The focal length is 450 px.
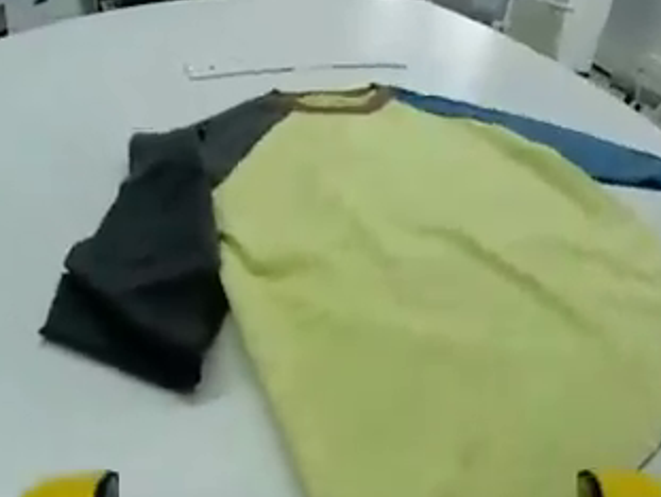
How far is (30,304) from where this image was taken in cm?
22.7

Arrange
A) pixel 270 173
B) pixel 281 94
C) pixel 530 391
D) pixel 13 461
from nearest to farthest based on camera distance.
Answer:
pixel 13 461 → pixel 530 391 → pixel 270 173 → pixel 281 94

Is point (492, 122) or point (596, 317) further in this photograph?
point (492, 122)

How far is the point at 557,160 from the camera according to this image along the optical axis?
39.1 centimetres

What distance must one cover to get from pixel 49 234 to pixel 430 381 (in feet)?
0.88

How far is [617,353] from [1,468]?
0.35 metres

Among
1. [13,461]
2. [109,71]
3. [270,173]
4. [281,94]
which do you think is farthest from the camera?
[109,71]

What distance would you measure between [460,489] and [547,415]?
0.07 m

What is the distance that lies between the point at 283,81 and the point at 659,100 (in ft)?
9.84

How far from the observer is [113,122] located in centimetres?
41.0

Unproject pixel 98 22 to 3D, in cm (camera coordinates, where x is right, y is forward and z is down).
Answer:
(-49.7, 78.7, -49.9)

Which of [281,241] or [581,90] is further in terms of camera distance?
[581,90]

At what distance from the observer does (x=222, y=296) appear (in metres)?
0.24

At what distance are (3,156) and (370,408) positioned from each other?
423 mm

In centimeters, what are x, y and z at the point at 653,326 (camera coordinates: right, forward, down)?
(22.8, 25.3, 4.9)

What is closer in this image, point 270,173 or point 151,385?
point 151,385

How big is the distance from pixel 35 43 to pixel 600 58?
536.4 centimetres

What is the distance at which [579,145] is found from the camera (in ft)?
1.53

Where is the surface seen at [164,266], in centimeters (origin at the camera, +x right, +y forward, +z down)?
(-9.4, 24.2, 0.9)

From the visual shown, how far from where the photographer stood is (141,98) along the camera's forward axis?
454mm

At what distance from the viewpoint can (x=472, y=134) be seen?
432mm

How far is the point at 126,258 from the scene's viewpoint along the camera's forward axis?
0.25 m

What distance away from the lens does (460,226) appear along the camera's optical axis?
0.31 m
